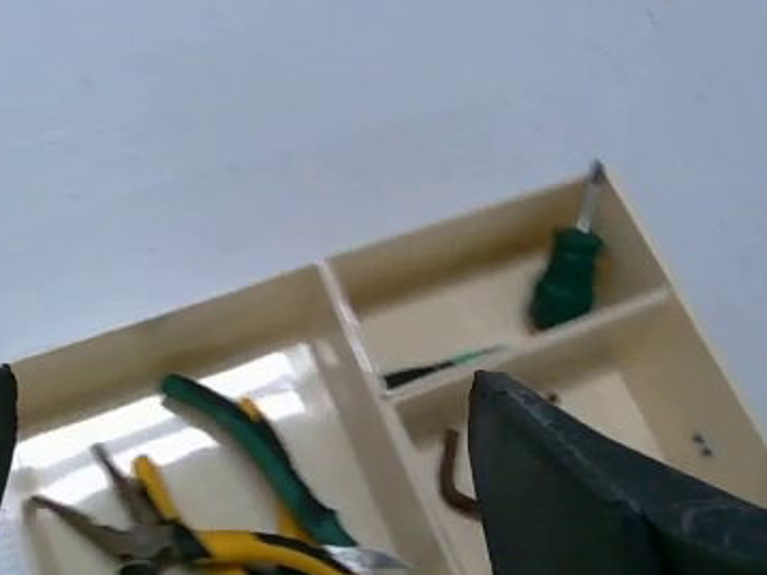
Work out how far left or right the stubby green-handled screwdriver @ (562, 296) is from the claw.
16.2 cm to the right.
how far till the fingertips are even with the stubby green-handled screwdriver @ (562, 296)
20.3 cm.
